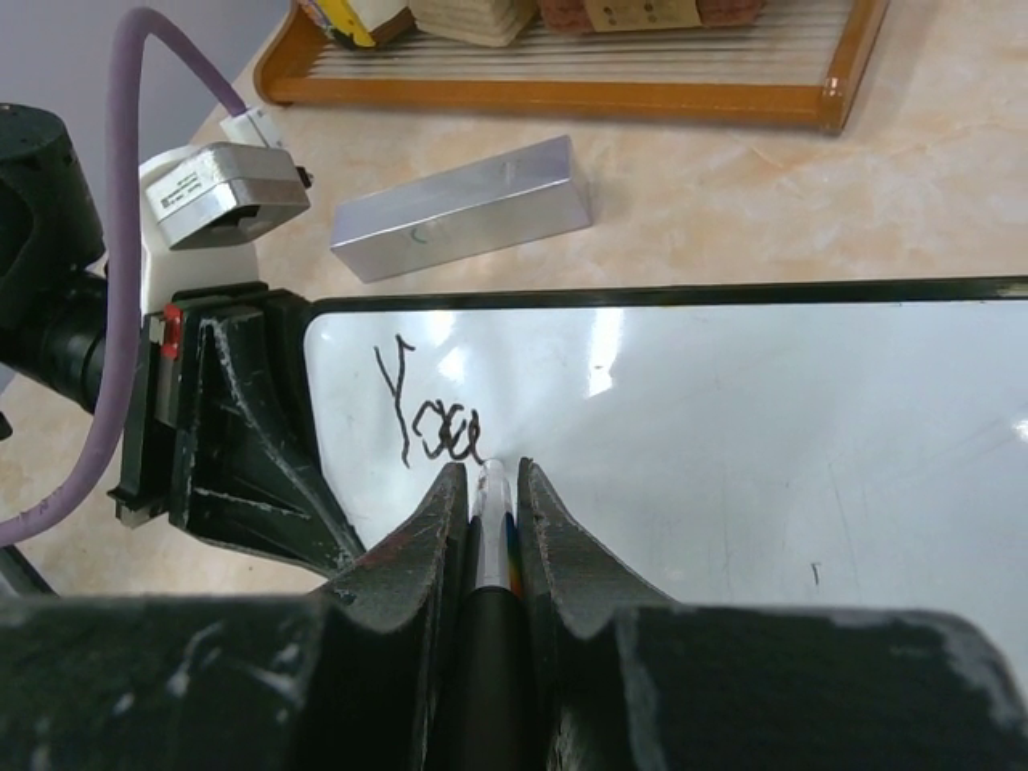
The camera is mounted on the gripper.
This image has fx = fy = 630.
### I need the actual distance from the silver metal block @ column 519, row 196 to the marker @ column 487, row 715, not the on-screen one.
Roughly 13.0in.

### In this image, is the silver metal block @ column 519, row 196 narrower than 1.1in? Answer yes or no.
No.

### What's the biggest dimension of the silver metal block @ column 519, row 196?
Roughly 6.7in.

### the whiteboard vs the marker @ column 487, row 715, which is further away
The whiteboard.

